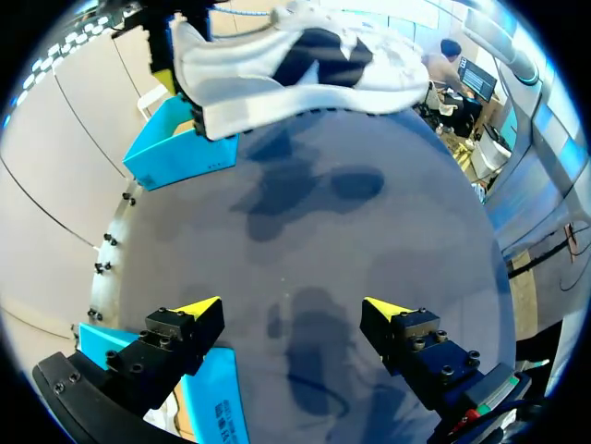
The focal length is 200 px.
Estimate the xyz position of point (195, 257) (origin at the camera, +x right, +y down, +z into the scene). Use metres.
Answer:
(-0.198, 0.062, 0.355)

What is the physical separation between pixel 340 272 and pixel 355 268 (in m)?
0.027

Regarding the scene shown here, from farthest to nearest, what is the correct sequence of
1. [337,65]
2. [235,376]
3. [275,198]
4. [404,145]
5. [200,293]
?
[404,145] → [275,198] → [200,293] → [235,376] → [337,65]

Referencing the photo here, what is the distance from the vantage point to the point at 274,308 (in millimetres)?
300

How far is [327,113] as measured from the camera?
1.789 feet

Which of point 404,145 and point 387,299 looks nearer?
point 387,299

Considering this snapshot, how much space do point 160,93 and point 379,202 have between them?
2483 millimetres

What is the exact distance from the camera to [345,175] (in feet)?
1.357

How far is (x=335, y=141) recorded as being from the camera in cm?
47.1

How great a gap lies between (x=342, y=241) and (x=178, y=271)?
0.329m

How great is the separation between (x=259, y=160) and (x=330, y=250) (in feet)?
0.928

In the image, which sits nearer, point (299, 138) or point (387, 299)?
point (387, 299)

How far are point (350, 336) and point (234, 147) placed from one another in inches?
19.41

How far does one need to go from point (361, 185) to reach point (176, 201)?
0.447m

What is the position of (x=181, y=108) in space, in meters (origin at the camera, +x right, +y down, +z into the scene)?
(-0.444, -0.467, 0.576)

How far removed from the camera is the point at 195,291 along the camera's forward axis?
322 millimetres

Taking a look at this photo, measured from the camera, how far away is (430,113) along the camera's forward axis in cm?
153.1

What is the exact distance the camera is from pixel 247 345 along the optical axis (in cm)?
27.2

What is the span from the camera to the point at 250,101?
13.7 centimetres

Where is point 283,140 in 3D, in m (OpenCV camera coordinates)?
(-0.026, -0.233, 0.492)

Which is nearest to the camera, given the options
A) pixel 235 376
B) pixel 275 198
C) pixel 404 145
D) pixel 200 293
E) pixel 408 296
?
pixel 235 376

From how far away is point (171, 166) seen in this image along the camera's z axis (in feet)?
1.363

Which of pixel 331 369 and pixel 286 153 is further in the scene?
pixel 286 153
